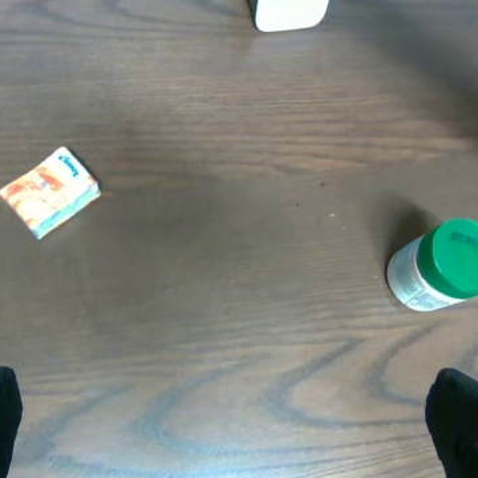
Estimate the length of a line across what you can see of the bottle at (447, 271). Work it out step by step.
Actual size ≈ 6.1 cm
Edge pixels: (429, 234), (462, 300)
Size in pixels = √((462 - 429)² + (300 - 234)²) = 74 px
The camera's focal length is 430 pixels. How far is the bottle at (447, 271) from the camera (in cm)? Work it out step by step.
Distance from the camera = focal length · actual size / size in pixels = 430 · 6.1 / 74 = 35.4 cm
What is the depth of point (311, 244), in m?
0.439
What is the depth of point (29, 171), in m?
0.392
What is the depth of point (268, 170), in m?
0.461
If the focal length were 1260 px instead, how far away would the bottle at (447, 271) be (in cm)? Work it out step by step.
Distance from the camera = focal length · actual size / size in pixels = 1260 · 6.1 / 74 = 103.9 cm
